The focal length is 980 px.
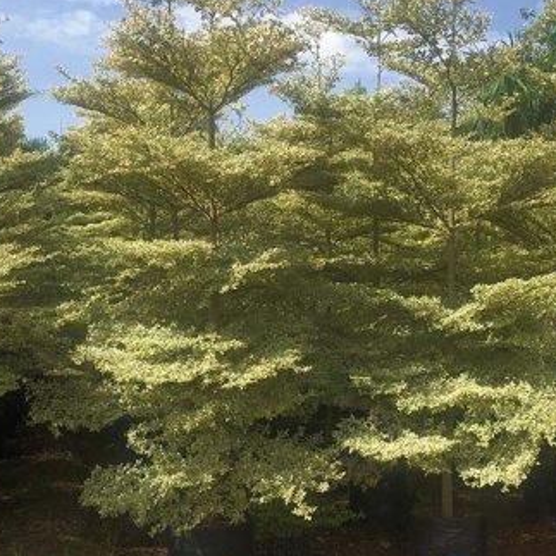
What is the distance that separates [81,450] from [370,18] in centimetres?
757

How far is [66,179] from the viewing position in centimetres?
1190

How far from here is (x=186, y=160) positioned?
847 cm

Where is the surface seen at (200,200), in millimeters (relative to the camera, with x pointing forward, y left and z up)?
(9213, 735, 735)

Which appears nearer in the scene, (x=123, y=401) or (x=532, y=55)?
(x=123, y=401)

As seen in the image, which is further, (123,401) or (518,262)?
(518,262)

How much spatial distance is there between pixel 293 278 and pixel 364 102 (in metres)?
1.92

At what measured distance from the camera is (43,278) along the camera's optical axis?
11163mm

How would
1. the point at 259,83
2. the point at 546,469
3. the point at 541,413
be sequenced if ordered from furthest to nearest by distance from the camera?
the point at 546,469 > the point at 259,83 > the point at 541,413

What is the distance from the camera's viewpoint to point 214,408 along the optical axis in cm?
812

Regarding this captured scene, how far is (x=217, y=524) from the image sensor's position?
8.58m

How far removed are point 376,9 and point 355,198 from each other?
2.00 m

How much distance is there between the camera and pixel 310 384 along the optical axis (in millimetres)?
8905

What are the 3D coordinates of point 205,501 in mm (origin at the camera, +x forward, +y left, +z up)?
(8193, 603, -1854)

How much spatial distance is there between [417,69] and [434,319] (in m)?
2.76

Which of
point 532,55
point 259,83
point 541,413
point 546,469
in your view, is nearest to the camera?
point 541,413

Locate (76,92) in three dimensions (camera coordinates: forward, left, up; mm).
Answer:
(12690, 2651, 2447)

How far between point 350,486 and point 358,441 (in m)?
2.66

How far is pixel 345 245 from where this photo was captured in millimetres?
11201

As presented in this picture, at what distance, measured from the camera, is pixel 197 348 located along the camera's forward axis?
823cm

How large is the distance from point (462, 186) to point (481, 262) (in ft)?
3.84

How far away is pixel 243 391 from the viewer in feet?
27.3
